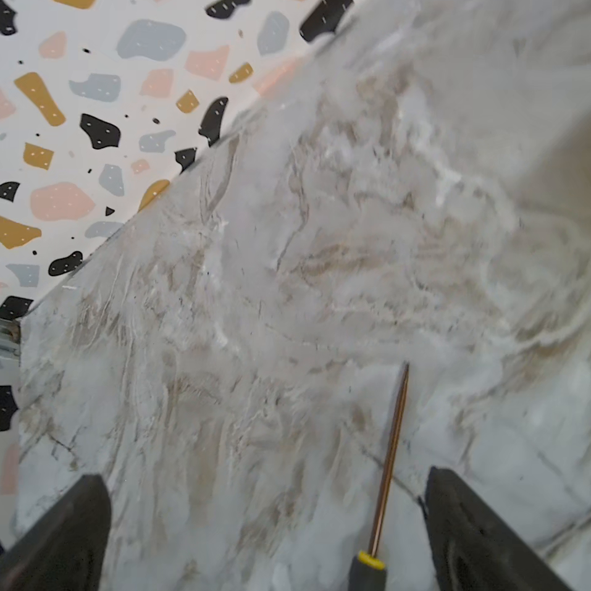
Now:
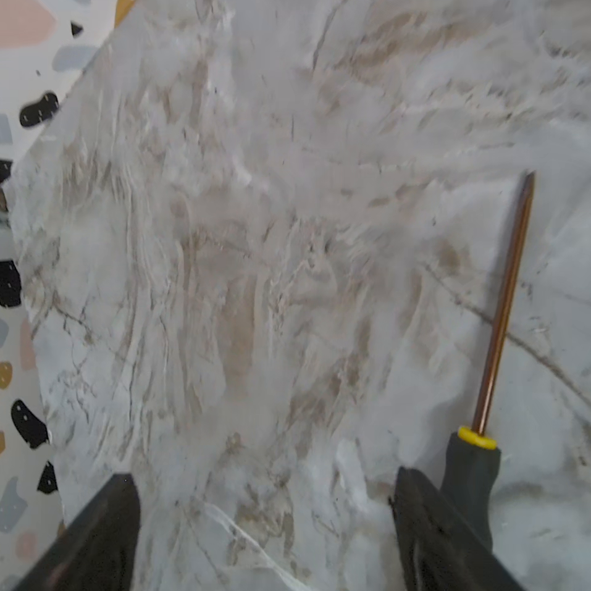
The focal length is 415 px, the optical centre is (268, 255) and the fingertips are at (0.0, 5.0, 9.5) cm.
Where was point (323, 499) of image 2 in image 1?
out of view
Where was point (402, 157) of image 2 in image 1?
[331, 341]
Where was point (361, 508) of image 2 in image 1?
out of view
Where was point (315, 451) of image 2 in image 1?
[256, 575]
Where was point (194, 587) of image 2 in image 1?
out of view
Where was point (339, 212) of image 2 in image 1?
[287, 375]
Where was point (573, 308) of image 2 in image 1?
[434, 461]
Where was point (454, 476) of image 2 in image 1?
out of view
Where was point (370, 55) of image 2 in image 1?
[313, 268]
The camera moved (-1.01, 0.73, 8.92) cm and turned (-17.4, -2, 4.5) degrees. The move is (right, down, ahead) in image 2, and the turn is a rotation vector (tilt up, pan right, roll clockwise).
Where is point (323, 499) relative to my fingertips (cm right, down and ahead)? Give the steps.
In image 1: out of view, so can't triangulate
Depth ≈ 20.6 cm
Right of the camera ≈ 2.7 cm
Down from the camera ≈ 11.3 cm
From the fingertips = (right, down, depth) − fingertips = (2.7, 11.3, 20.6) − (0.0, 5.0, 9.5) = (2.7, 6.3, 11.1) cm
Would closing now pinch that exact spot? no
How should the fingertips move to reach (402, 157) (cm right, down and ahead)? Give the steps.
In image 1: (331, 341)
Lens distortion: small
Corrected for the turn = (331, 341) rotated by (17.4, 2, -4.5) degrees = (347, 208)
Parallax in x = 347 − 402 = -55 px
Pixels from centre = 347 − 268 = 79 px
Depth = (focal length × move right − pixels from centre × move ahead) / parallax = (415 × (-1.01) − 79 × 8.92) / (-55) = (-419.15 − 704.68) / (-55) = -1123.83 / (-55) = 20.4 cm
Right of the camera ≈ 6.6 cm
Down from the camera ≈ -4.5 cm
From the fingertips = (right, down, depth) − fingertips = (6.6, -4.5, 20.4) − (0.0, 5.0, 9.5) = (6.6, -9.5, 10.9) cm
Would closing now pinch that exact spot? no
